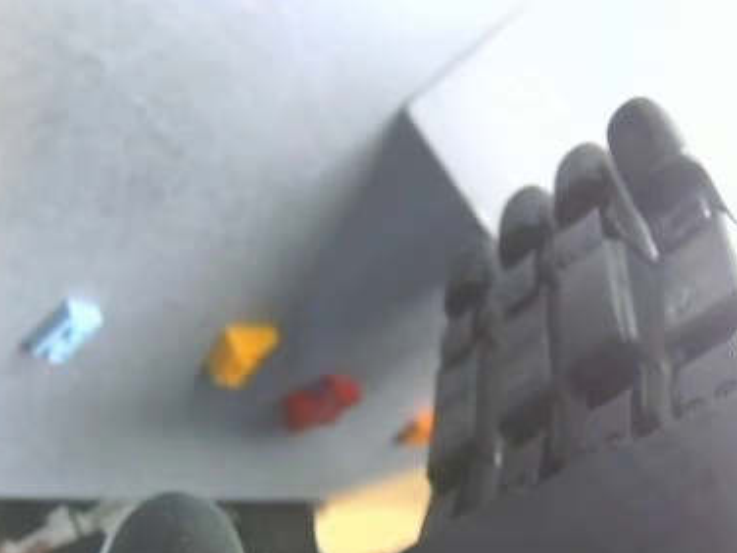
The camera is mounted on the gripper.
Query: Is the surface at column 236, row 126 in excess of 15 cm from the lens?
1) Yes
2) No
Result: 1)
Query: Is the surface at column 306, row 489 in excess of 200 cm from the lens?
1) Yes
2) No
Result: 2)
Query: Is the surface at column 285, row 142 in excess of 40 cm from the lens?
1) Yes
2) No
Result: 2)
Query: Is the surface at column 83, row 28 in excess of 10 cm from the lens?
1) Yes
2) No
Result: 1)
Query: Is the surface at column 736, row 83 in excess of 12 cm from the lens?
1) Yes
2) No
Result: 1)
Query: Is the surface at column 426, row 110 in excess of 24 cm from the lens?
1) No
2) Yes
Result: 2)
